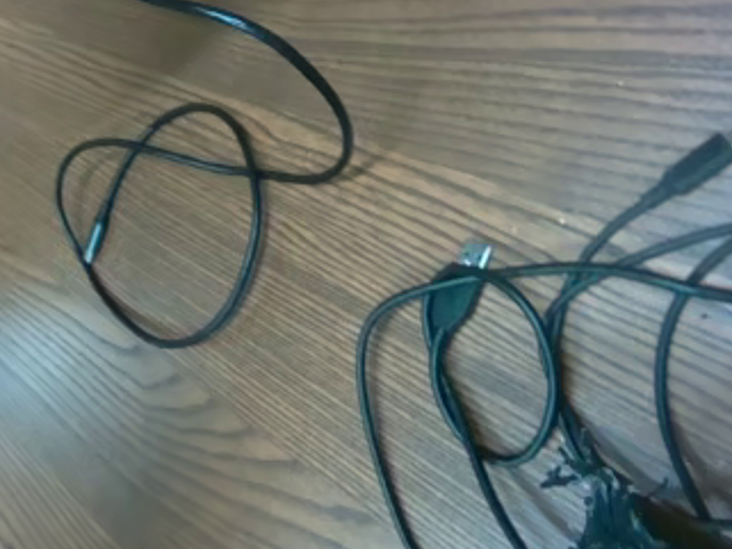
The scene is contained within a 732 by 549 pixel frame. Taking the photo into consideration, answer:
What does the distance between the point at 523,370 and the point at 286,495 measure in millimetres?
142

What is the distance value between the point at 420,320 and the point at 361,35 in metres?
0.15

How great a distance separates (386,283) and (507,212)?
0.07 m

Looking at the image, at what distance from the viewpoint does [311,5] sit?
392 millimetres

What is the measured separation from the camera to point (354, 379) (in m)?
0.37

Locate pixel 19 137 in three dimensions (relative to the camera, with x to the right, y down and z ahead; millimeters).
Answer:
(-266, -105, 529)

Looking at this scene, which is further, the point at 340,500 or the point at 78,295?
the point at 78,295

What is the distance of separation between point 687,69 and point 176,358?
0.964 ft

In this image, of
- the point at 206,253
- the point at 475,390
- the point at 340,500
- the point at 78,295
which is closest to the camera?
the point at 475,390

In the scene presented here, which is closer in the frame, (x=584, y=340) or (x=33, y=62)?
(x=584, y=340)

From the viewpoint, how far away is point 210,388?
1.362 ft

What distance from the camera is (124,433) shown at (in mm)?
451

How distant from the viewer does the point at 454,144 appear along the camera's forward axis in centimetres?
34.7

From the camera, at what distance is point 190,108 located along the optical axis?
1.421 ft

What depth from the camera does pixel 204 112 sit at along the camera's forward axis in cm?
42.9

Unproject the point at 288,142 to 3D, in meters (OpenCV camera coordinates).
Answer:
(-0.042, -0.071, 0.396)

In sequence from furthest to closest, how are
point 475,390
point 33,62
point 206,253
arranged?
point 33,62 > point 206,253 > point 475,390

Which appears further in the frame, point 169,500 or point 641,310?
point 169,500

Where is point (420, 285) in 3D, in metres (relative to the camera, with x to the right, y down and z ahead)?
(0.022, 0.005, 0.337)

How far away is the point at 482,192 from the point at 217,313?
16.4 centimetres

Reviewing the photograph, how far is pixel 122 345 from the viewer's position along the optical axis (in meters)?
0.46

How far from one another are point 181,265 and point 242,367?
0.249ft

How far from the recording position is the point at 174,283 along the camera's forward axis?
1.425 ft
